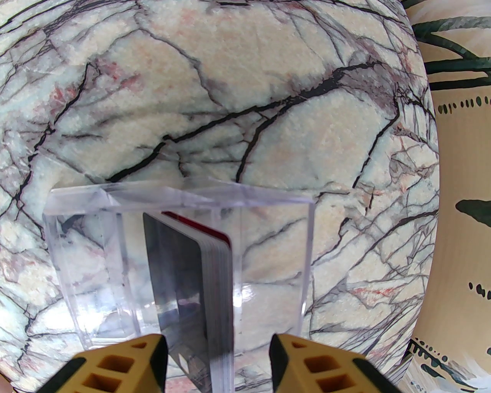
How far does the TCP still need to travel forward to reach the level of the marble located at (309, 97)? 0.109 m
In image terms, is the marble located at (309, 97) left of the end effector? No
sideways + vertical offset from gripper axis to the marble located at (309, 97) Right by 0.055 m; up by 0.074 m
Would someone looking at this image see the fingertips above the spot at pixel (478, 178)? No
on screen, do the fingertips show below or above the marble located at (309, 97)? Below
